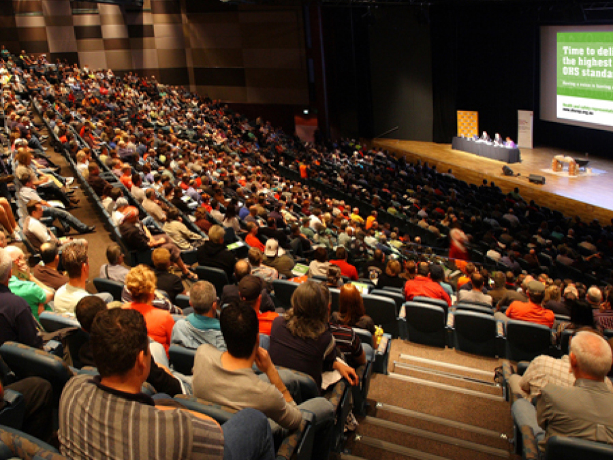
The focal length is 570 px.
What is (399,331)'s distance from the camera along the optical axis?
5.35m

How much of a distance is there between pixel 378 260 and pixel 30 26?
22.5 m

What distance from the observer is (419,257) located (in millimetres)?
8923

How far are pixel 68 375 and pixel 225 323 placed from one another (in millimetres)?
847

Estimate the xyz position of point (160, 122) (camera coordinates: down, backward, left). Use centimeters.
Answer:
(-319, -1703, 433)

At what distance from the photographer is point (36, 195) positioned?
6968mm

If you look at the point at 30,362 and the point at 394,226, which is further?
the point at 394,226

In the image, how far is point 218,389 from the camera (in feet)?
7.64

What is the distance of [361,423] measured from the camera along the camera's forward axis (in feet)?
11.9

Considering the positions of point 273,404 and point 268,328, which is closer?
point 273,404

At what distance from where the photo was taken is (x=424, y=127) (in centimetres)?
2128

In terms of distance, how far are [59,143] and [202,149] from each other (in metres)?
4.18

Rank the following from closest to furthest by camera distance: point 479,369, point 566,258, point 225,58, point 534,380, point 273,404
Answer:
point 273,404 < point 534,380 < point 479,369 < point 566,258 < point 225,58

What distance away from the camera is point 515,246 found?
9918 mm

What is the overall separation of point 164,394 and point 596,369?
1.96 meters

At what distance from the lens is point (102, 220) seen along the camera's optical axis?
7802 millimetres

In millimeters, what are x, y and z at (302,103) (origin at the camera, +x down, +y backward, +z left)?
(-5085, -22888, 144)

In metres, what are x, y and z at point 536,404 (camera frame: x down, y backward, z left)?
(0.85, -2.76, -1.13)

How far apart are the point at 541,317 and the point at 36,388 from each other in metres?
4.24

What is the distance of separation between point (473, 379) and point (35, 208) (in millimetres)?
4487

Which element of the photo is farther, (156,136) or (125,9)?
(125,9)

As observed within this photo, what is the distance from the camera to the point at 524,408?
10.1 ft

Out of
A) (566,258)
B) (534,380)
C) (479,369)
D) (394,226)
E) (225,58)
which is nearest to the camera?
(534,380)
